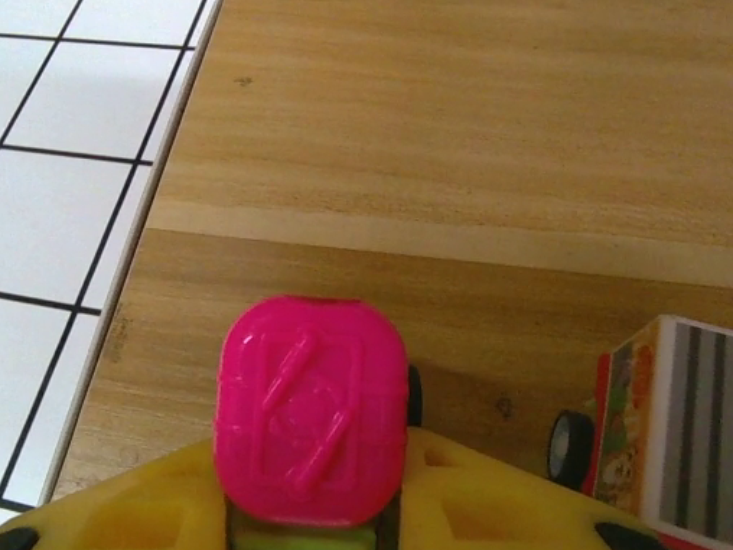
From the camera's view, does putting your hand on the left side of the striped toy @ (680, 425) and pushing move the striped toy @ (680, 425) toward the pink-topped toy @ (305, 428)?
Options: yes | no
no
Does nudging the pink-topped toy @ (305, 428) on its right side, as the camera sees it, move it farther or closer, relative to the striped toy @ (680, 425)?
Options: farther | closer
farther
